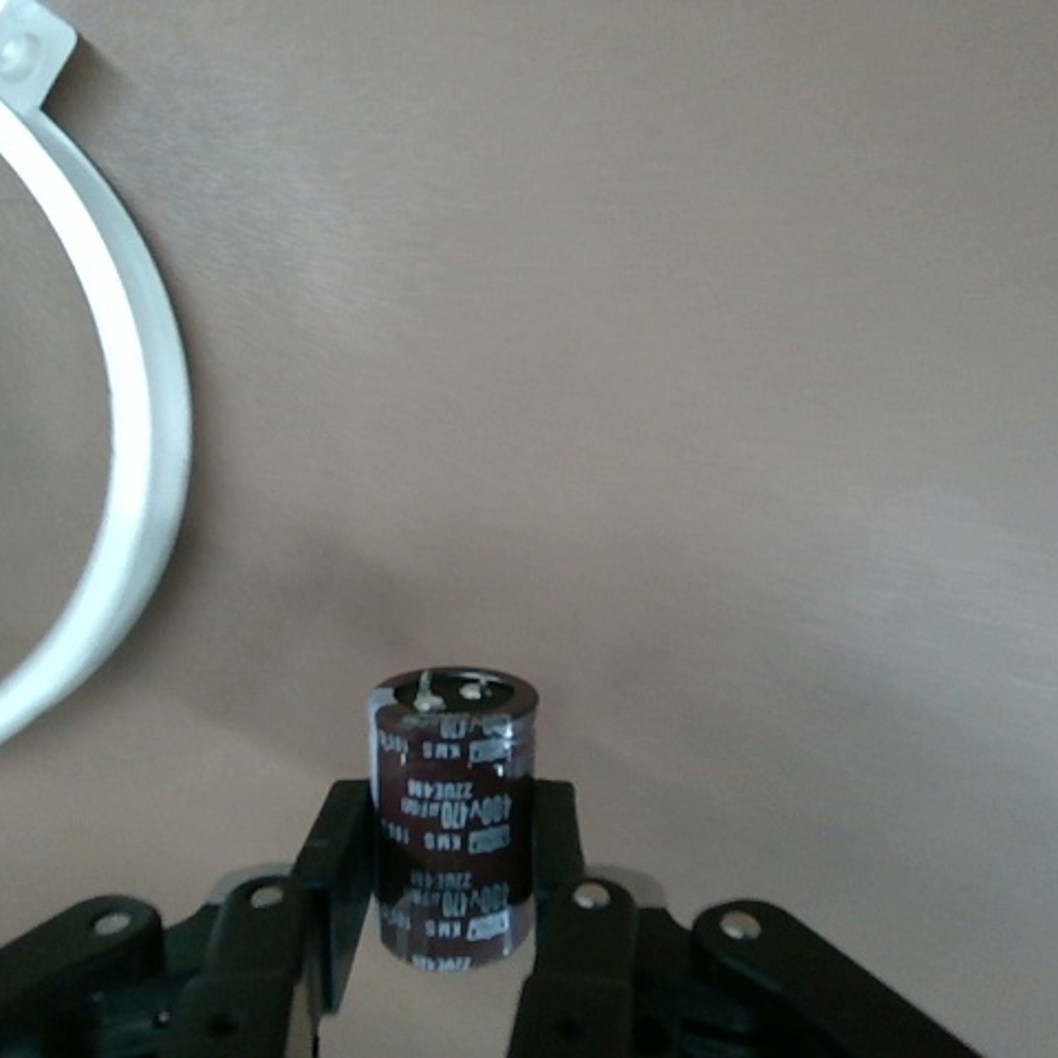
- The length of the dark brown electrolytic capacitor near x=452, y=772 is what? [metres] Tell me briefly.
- Approximately 0.051 m.
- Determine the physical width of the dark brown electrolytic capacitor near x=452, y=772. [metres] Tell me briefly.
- The dark brown electrolytic capacitor near x=452, y=772: about 0.027 m.
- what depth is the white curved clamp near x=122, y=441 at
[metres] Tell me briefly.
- About 0.167 m from the camera.
